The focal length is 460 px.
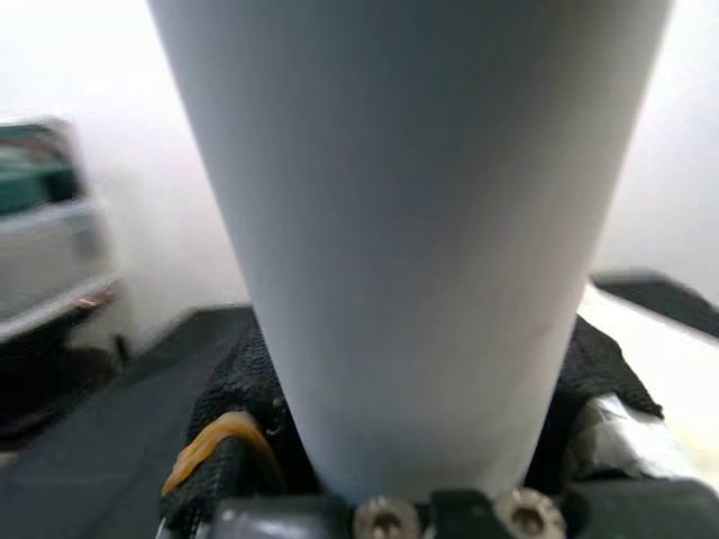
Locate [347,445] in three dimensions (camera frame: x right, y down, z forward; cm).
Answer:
(-0.2, 2.6, 6.5)

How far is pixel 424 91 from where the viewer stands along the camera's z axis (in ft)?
0.130

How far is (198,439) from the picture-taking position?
0.063 m

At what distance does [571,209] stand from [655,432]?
0.122 ft

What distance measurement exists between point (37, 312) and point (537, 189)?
0.721m

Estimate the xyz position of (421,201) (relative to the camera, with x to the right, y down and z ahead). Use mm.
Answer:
(6, -6, 45)

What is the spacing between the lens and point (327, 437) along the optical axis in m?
0.065

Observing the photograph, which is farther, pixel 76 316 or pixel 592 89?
pixel 76 316

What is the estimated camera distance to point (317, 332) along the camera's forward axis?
0.058m

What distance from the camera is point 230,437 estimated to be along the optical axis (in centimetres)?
6.3

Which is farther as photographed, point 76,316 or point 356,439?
point 76,316

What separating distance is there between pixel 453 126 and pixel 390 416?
4.1 centimetres

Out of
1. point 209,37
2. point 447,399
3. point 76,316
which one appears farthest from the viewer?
point 76,316

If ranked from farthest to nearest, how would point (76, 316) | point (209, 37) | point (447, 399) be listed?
point (76, 316) > point (447, 399) > point (209, 37)

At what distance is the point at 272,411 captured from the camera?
0.207 feet

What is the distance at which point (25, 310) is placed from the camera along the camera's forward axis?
601 mm

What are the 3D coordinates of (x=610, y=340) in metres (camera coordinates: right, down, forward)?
(0.039, 0.012, 0.071)

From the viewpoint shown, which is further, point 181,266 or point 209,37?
point 181,266

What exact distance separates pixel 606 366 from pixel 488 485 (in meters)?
0.025

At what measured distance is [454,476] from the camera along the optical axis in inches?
2.66

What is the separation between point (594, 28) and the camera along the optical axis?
0.128 feet

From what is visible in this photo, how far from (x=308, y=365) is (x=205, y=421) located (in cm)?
1.6
